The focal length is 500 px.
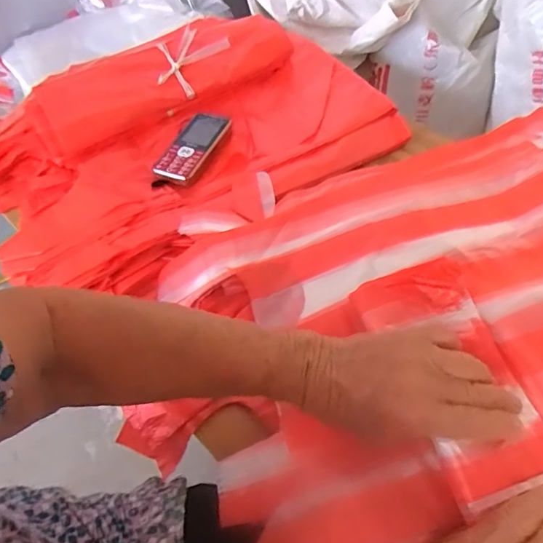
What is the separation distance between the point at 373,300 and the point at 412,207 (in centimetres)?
13.2

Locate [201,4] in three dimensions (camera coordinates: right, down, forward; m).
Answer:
(-0.124, -0.471, 0.849)

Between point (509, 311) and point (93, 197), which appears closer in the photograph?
point (509, 311)

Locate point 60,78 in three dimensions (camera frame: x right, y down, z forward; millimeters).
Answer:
(-286, -261, 649)

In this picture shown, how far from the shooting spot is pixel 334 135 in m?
0.635

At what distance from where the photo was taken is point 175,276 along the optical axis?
19.99 inches

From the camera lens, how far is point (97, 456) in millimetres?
871

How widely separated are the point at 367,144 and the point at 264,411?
0.363 m

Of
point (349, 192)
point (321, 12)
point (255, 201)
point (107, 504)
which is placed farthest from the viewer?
point (321, 12)

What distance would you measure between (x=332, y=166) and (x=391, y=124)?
0.104m

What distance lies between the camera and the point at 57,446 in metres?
0.860

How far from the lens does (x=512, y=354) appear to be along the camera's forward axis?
15.31 inches

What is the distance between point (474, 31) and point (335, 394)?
74.9 cm

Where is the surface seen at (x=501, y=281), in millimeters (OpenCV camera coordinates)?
(187, 7, 417)

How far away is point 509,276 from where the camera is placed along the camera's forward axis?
1.374ft

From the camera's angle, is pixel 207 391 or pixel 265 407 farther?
pixel 265 407

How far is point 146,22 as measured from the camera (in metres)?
0.814

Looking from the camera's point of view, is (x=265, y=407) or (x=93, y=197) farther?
(x=93, y=197)

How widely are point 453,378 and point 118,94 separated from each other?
521mm

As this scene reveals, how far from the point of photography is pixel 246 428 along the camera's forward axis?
45.1 cm

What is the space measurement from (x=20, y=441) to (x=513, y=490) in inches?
31.40

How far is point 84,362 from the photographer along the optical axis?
1.066 feet

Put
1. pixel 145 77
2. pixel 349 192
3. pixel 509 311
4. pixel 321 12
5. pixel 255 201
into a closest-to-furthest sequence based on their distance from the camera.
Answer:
pixel 509 311
pixel 349 192
pixel 255 201
pixel 145 77
pixel 321 12
